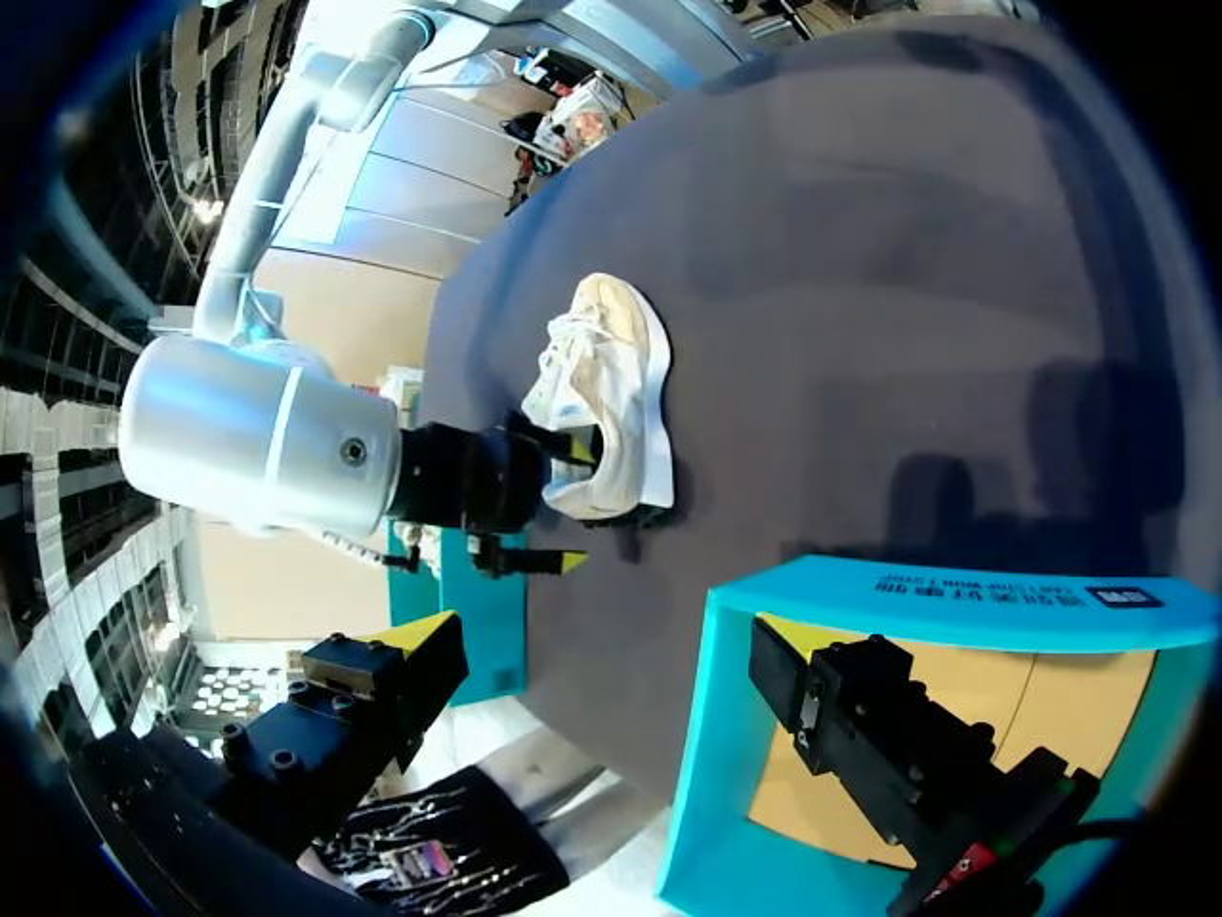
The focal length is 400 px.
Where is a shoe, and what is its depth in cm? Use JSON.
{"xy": [610, 394], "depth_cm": 36.3}
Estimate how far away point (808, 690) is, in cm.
7.2
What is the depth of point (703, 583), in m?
0.36
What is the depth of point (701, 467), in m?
0.38
